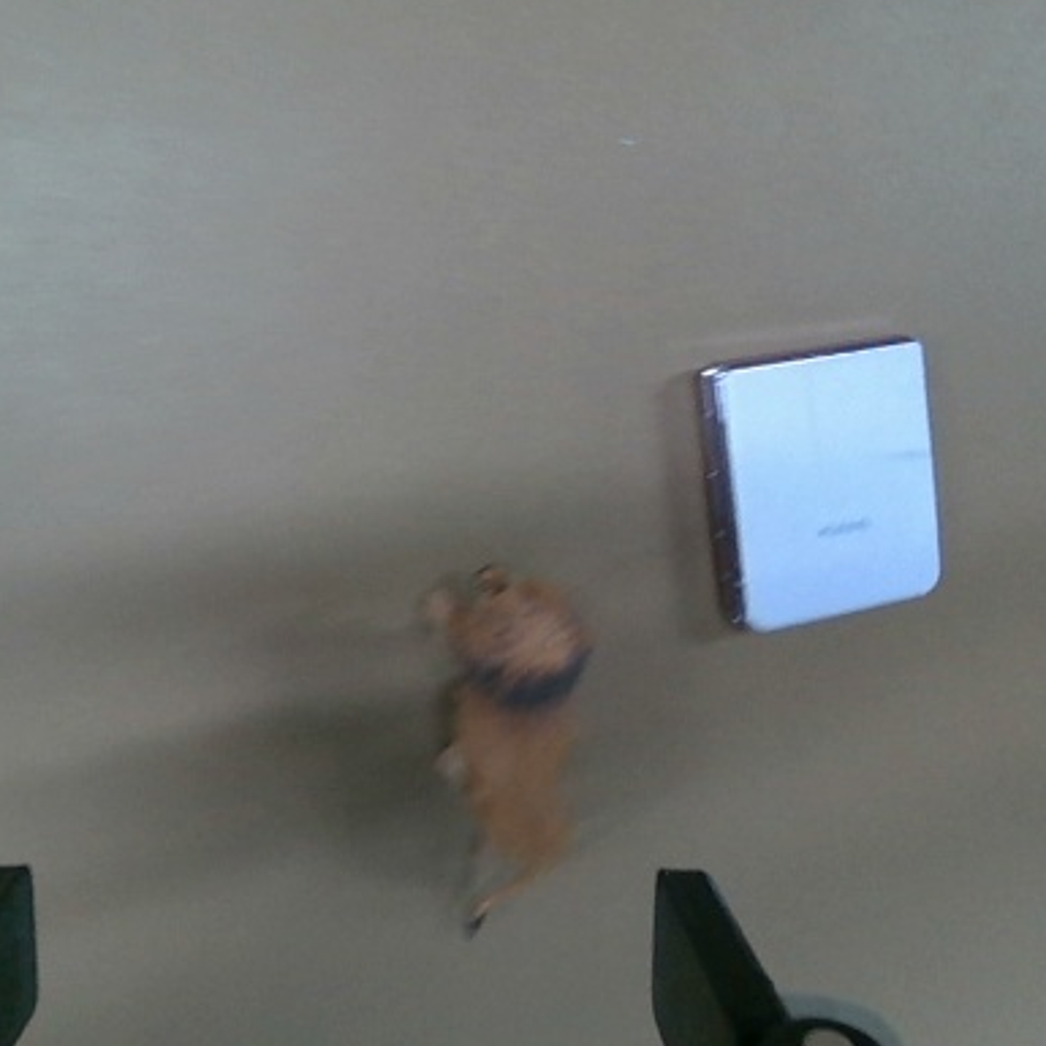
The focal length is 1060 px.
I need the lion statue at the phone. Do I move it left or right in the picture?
right
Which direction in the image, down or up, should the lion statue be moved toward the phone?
up
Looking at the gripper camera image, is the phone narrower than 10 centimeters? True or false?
true
